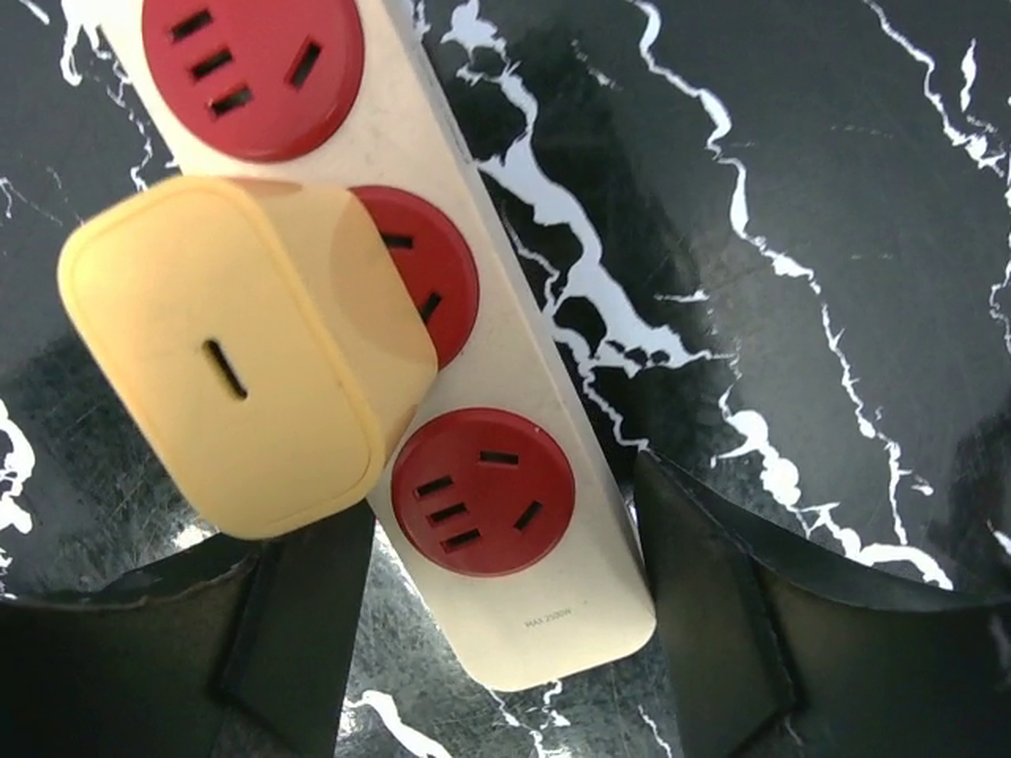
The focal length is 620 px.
- If two balls were rolled at equal speed straight from the camera, one to the socket located at (x=529, y=545) and one to the yellow plug located at (x=237, y=356), which object would be hit later, the yellow plug located at (x=237, y=356) or the socket located at (x=529, y=545)?
- The socket
- To push the socket located at (x=529, y=545) away from the yellow plug located at (x=237, y=356), which side of the socket located at (x=529, y=545) does my hand go on, left or right, from the camera's view?
- Left
- If the yellow plug located at (x=237, y=356) and the socket located at (x=529, y=545) traded places, would the yellow plug located at (x=237, y=356) end up to the right or left of the socket located at (x=529, y=545)?
- Right
